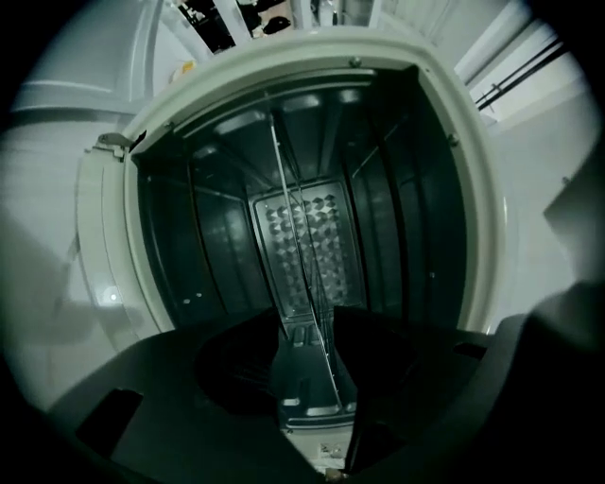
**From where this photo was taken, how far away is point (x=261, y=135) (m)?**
about 0.103 m

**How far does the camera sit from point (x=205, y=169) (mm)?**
about 126 mm

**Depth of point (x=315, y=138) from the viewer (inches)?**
about 5.1 in

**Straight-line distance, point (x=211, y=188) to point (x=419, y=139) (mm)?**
about 237 mm

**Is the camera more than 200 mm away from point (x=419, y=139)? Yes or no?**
no

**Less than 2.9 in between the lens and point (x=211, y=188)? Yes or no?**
no

